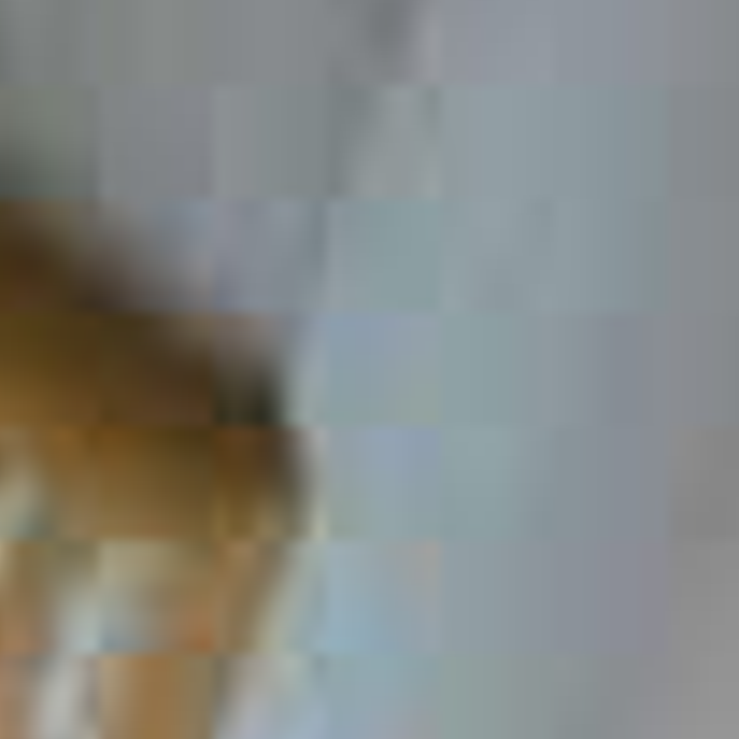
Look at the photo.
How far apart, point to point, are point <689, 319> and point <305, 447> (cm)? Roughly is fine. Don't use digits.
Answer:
six centimetres
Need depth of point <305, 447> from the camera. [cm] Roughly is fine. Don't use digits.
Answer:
twenty-four centimetres
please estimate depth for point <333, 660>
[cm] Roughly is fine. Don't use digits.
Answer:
twenty-five centimetres
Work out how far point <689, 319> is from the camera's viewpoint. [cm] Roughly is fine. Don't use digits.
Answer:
twenty-five centimetres
